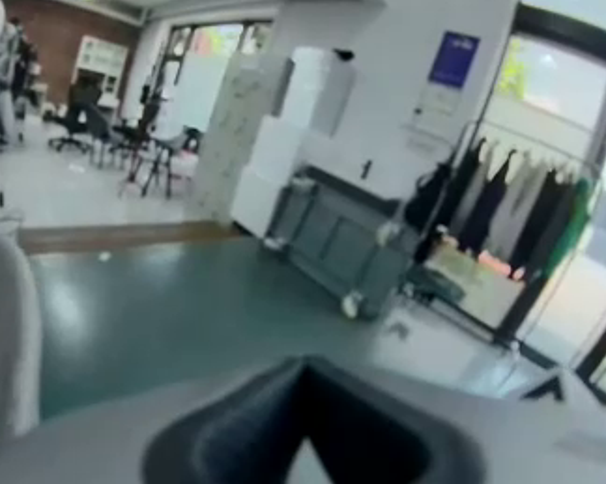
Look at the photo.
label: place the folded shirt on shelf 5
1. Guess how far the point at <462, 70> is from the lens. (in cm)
Its depth is about 173 centimeters.
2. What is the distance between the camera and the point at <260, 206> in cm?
The depth is 236 centimeters.
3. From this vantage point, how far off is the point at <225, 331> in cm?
Maybe 126 centimeters.
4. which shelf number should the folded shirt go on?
it should go on shelf 5.
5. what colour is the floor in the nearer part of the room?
dark green
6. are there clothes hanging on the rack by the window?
yes, there are
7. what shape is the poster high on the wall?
rectangular
